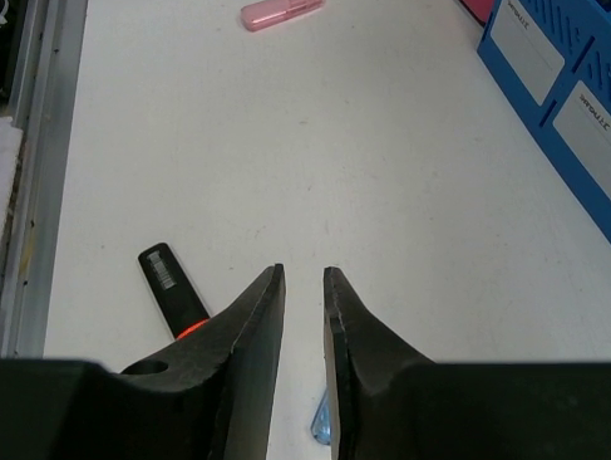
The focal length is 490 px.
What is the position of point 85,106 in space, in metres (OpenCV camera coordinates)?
(-0.198, -0.111, 0.446)

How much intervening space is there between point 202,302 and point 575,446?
34.3cm

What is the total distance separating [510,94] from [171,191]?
30.3 centimetres

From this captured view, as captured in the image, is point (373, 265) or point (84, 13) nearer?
point (373, 265)

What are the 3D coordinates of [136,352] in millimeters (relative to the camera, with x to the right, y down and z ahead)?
(-117, 85, 345)

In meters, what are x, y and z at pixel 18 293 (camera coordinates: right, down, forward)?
(-0.219, 0.048, 0.380)

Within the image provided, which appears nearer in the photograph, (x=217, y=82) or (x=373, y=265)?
(x=373, y=265)

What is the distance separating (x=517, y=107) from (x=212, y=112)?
0.878 ft

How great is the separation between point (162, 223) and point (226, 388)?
33.6cm

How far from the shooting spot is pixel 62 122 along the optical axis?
1.477 ft

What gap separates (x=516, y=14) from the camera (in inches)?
15.01

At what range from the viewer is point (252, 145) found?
41.9 cm

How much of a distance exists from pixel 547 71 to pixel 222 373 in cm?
38.1

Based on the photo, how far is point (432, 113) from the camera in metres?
0.43

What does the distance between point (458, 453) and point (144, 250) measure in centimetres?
36.3

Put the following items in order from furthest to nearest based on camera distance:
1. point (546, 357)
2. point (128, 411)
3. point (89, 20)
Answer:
1. point (89, 20)
2. point (546, 357)
3. point (128, 411)

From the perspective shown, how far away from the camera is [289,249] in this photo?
0.38 m

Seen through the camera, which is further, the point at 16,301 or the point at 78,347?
the point at 16,301

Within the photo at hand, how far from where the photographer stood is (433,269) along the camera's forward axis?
0.36 metres

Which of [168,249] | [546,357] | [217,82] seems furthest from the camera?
[217,82]

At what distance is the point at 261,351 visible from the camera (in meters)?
0.11

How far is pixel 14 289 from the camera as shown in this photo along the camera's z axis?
380 mm

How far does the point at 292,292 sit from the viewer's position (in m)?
0.36
